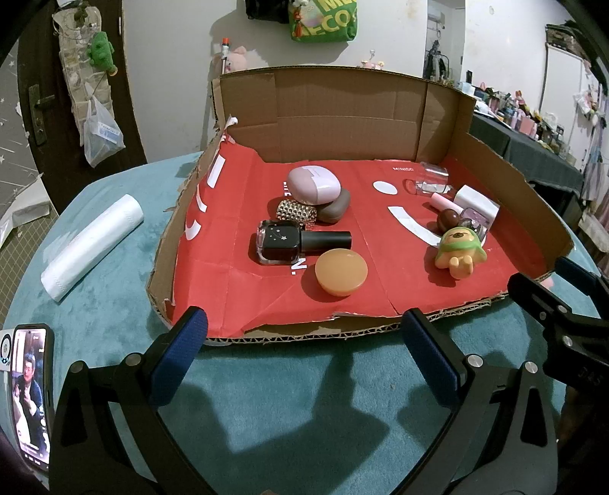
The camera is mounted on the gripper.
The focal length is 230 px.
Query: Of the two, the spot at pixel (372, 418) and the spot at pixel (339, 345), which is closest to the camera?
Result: The spot at pixel (372, 418)
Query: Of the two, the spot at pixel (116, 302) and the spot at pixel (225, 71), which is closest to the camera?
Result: The spot at pixel (116, 302)
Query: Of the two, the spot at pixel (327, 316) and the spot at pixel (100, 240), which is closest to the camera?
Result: The spot at pixel (327, 316)
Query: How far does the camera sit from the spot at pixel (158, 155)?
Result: 49.1 inches
